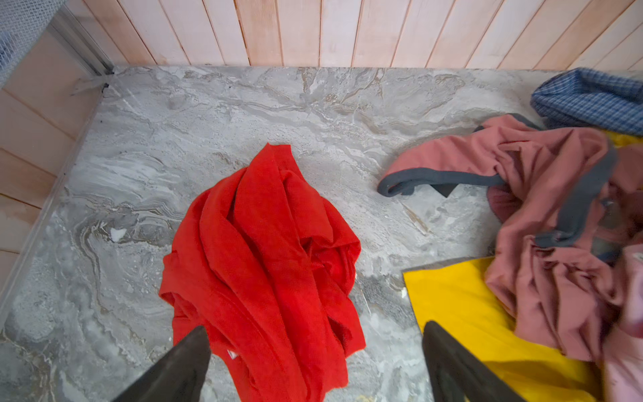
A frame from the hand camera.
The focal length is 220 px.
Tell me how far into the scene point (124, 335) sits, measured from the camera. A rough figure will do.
around 10 in

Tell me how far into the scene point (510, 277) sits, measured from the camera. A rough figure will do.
around 10 in

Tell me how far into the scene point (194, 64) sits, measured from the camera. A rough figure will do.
around 17 in

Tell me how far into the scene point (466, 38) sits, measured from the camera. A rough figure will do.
around 16 in

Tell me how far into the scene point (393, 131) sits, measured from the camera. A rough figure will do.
around 14 in

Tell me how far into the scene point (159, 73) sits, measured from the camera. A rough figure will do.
around 16 in

